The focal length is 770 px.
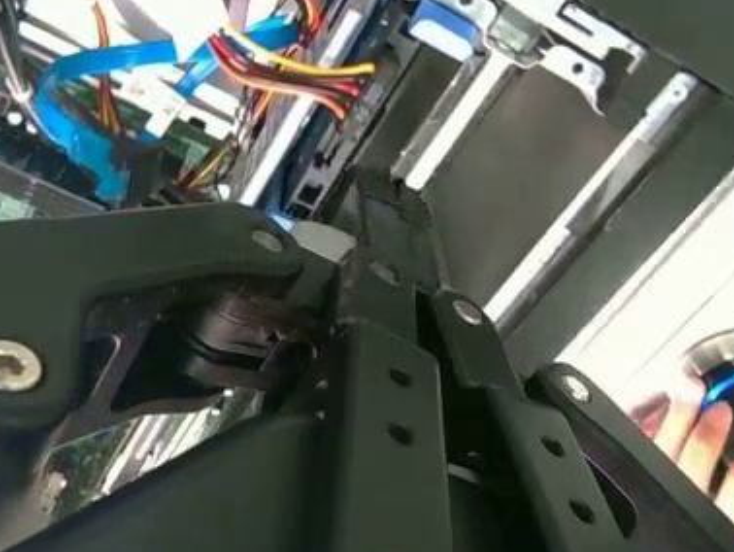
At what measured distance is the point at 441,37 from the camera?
194mm

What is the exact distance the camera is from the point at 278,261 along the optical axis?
0.363 feet

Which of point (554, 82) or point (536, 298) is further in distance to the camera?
point (554, 82)

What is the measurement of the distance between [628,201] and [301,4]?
12.3 cm

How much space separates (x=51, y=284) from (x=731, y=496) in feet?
1.479

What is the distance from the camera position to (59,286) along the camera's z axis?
0.081 meters

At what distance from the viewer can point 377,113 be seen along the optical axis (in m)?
0.214

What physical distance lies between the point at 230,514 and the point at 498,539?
32mm

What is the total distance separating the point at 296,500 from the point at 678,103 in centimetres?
16.5

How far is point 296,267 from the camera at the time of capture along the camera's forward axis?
113mm

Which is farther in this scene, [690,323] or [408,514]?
[690,323]

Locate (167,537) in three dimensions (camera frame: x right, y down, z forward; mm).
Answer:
(-17, 22, 66)

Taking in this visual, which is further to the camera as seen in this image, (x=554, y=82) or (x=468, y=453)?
(x=554, y=82)

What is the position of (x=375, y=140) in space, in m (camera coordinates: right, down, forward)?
(0.002, -0.039, 0.220)

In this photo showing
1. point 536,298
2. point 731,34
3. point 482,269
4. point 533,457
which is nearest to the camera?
point 533,457

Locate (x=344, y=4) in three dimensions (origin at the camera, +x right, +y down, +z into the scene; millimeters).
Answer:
(-7, -79, 222)

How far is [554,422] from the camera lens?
0.336 feet

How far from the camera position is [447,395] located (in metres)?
0.112

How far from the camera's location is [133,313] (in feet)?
0.305

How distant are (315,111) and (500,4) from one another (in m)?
0.059

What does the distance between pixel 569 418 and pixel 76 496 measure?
40.6 cm

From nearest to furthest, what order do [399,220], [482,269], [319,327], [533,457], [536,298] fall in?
1. [533,457]
2. [319,327]
3. [399,220]
4. [536,298]
5. [482,269]

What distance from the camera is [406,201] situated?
6.05 inches
